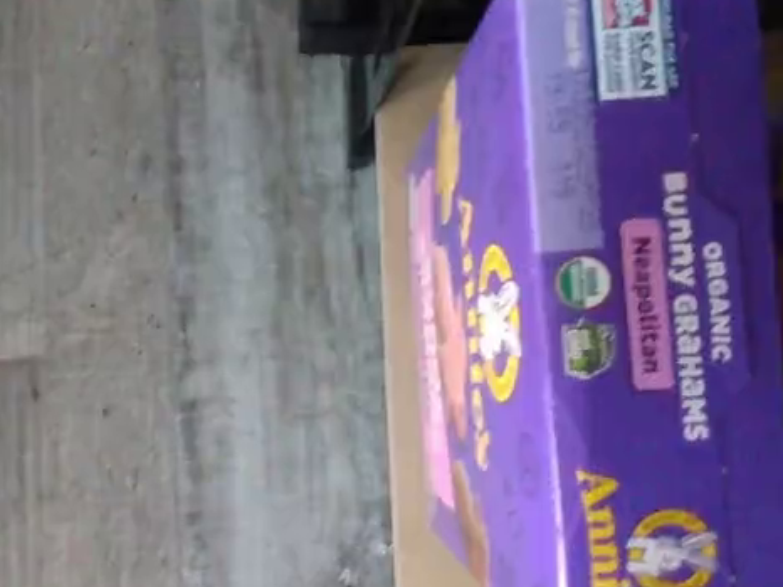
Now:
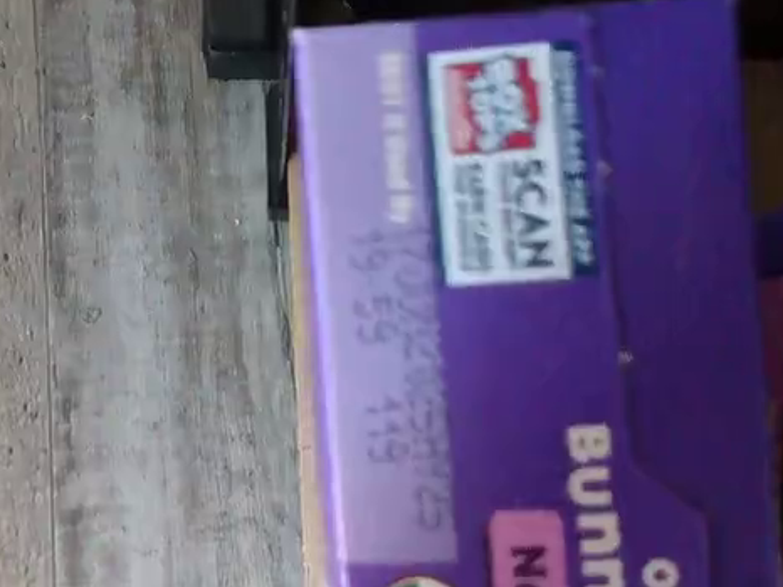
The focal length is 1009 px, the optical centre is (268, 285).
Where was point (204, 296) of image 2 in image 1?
[294, 230]
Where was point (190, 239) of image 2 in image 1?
[284, 184]
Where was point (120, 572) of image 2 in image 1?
[228, 451]
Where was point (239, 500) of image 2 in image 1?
[323, 394]
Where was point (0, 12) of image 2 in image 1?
[129, 1]
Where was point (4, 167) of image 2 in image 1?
[132, 125]
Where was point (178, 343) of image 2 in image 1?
[274, 268]
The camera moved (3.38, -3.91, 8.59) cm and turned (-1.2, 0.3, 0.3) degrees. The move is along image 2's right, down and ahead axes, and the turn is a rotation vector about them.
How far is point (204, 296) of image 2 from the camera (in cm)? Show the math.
Same point in image 1: (294, 230)
Lens distortion: small
Without the rotation = (294, 230) rotated by (1.2, -0.3, -0.3) degrees = (288, 209)
Parallax in y = 209 − 296 = -87 px
Pixels from centre = 209 − 285 = -76 px
Depth = (focal length × move down − pixels from centre × move ahead) / parallax = (1009 × (-3.91) − (-76) × 8.59) / (-87) = (-3945.19 − (-652.84)) / (-87) = -3292.35 / (-87) = 37.8 cm
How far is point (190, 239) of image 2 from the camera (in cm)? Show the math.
Same point in image 1: (284, 184)
Lens distortion: small
Without the rotation = (284, 184) rotated by (1.2, -0.3, -0.3) degrees = (278, 163)
Parallax in x = 278 − 190 = 88 px
Pixels from centre = 278 − 268 = 10 px
Depth = (focal length × move right − pixels from centre × move ahead) / parallax = (1009 × 3.38 − 10 × 8.59) / 88 = (3410.42 − 85.9) / 88 = 3324.52 / 88 = 37.8 cm
